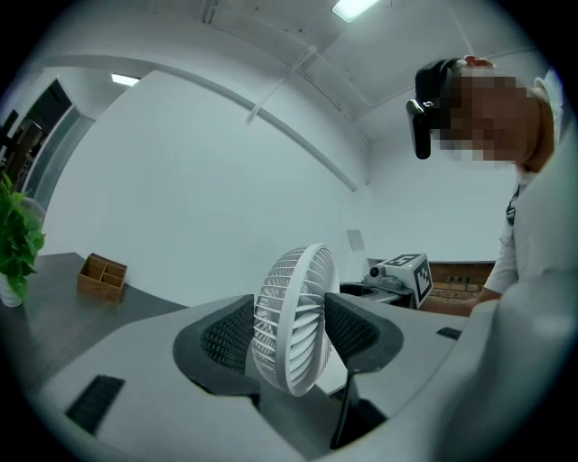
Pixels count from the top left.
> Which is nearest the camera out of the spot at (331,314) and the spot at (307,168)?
The nearer one is the spot at (331,314).
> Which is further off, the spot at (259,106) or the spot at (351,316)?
That would be the spot at (259,106).
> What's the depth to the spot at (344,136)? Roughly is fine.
Looks like 137 centimetres.
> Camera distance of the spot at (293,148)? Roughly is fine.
102 centimetres.
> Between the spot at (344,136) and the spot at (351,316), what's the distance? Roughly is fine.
Somewhere around 186 centimetres.
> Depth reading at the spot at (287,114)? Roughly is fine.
Estimated at 96 centimetres.
